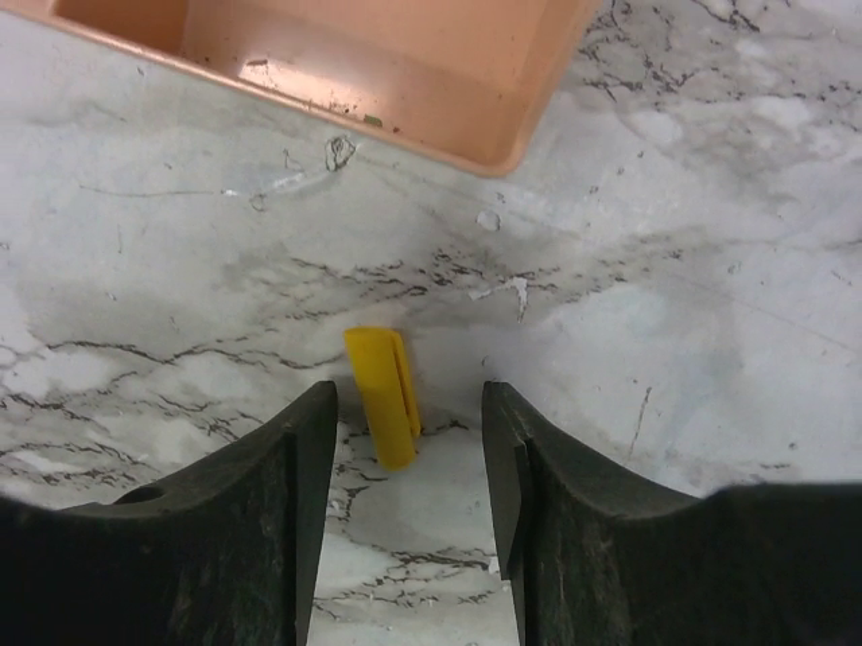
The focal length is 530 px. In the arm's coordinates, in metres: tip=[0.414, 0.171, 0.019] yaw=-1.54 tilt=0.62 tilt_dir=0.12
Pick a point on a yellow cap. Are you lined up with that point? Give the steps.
Yellow cap: pixel (380, 396)
Where the gripper would land if it went straight down: (409, 390)
Offset right in the image ≈ -0.008 m
Offset up in the image ≈ -0.001 m
Image right, in the arm's axes = (cos(yaw), sin(yaw)) = (cos(-1.54), sin(-1.54)) = (0.031, -1.000)
Image up, in the arm's axes = (-sin(yaw), cos(yaw)) = (1.000, 0.031)
Move = offset right × image right + offset up × image up = -0.008 × (0.031, -1.000) + (-0.001) × (1.000, 0.031) = (-0.001, 0.008) m
New position = tip + move = (0.414, 0.171) + (-0.001, 0.008) = (0.413, 0.179) m
Distance to move = √((-0.001)² + 0.008²) = 0.008 m
Lined up (within 0.02 m)? 0.008 < 0.02, so yes
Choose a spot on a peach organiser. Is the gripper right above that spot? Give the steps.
Peach organiser: pixel (406, 69)
Where the gripper would land if it went straight down: (409, 390)
Offset right in the image ≈ 0.000 m
Offset up in the image ≈ 0.082 m
Image right, in the arm's axes = (cos(yaw), sin(yaw)) = (cos(-1.54), sin(-1.54)) = (0.031, -1.000)
Image up, in the arm's axes = (-sin(yaw), cos(yaw)) = (1.000, 0.031)
Move = offset right × image right + offset up × image up = 0.000 × (0.031, -1.000) + 0.082 × (1.000, 0.031) = (0.082, 0.003) m
New position = tip + move = (0.414, 0.171) + (0.082, 0.003) = (0.496, 0.174) m
Distance to move = √(0.082² + 0.003²) = 0.082 m
Lined up (within 0.02 m)? 0.082 ≥ 0.02, so no
